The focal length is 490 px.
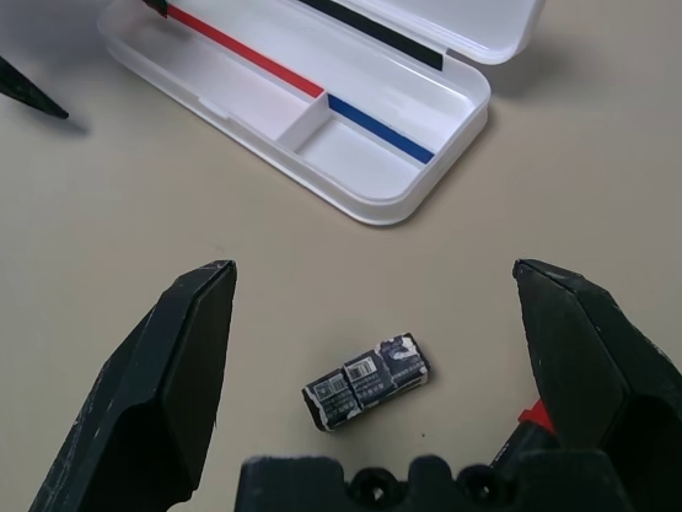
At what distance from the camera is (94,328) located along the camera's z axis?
189 millimetres

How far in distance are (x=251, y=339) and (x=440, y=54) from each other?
0.15 meters

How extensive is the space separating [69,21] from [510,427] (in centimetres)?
30.7

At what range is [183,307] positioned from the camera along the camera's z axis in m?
0.09

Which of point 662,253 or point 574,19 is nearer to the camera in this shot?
point 662,253

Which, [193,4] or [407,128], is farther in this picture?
[193,4]

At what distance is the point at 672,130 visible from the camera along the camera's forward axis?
200 millimetres

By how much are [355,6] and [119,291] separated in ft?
0.56

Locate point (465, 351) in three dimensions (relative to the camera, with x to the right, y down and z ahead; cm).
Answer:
(4.4, 3.4, 17.1)

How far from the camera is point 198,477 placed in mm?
90

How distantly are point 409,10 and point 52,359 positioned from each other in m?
0.21

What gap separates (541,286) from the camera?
106 millimetres

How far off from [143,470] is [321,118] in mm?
176

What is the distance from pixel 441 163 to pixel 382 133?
33mm

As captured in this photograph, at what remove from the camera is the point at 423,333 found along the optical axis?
0.18 meters

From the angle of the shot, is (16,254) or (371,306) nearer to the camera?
(371,306)

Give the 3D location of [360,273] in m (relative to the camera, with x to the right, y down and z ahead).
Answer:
(0.008, 0.007, 0.189)

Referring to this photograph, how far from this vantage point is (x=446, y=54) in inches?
8.58

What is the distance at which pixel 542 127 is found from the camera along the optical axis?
209 millimetres

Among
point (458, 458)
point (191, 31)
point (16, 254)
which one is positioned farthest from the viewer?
point (191, 31)

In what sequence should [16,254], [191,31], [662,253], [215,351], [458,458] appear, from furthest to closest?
[191,31] → [16,254] → [662,253] → [458,458] → [215,351]

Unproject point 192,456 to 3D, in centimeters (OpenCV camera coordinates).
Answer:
(-2.7, 3.6, 8.6)

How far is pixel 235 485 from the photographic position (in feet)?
0.52
